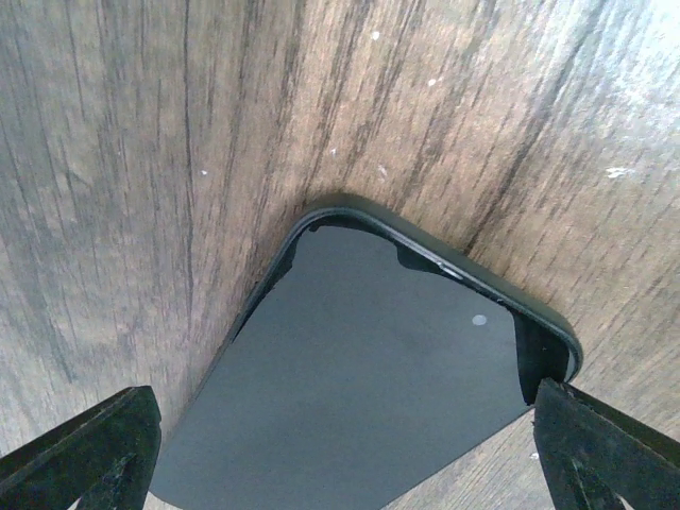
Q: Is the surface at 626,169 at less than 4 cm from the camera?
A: Nope
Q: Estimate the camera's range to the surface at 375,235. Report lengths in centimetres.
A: About 7.9 cm from the camera.
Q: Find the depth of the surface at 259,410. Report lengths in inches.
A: Estimated at 4.5 in.
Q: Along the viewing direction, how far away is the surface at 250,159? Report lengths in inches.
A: 3.4 in, roughly.
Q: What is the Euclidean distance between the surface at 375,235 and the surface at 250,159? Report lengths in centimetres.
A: Around 3.0 cm, point to point.
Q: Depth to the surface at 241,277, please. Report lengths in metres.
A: It's roughly 0.102 m from the lens.
